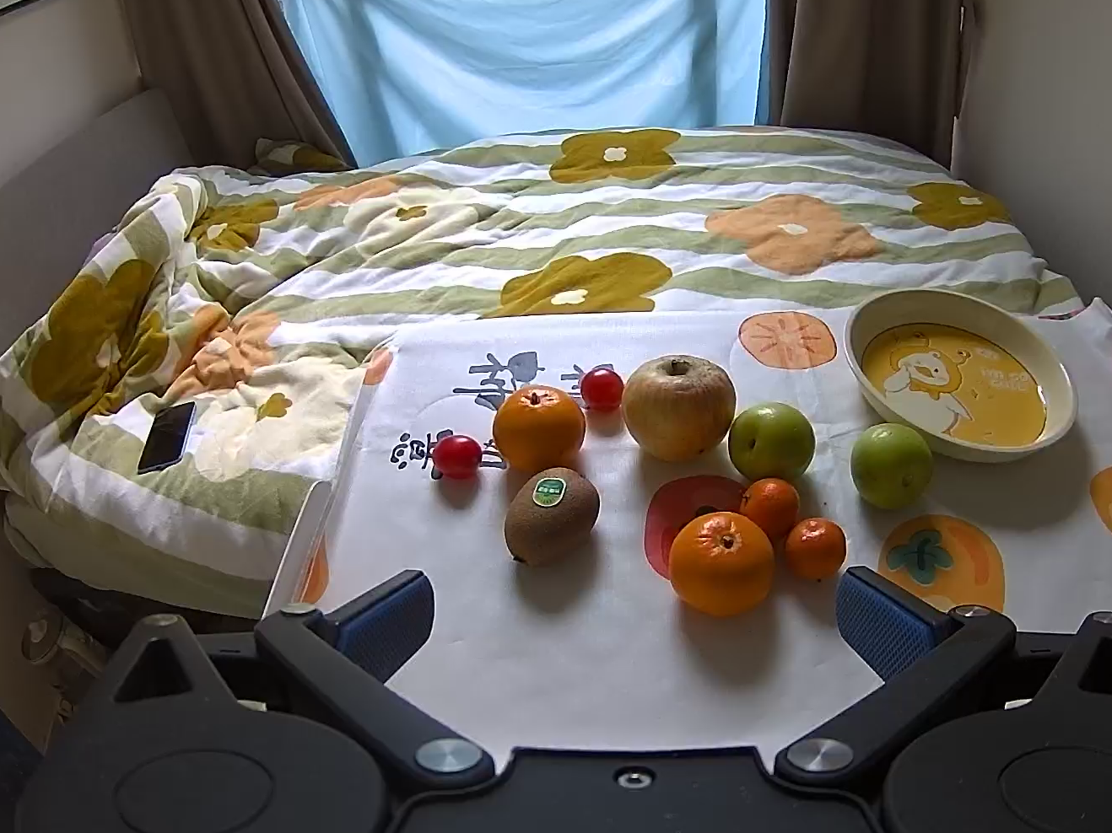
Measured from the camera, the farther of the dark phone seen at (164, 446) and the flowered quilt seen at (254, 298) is the flowered quilt.
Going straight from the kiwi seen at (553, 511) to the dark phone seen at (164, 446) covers 28 inches.
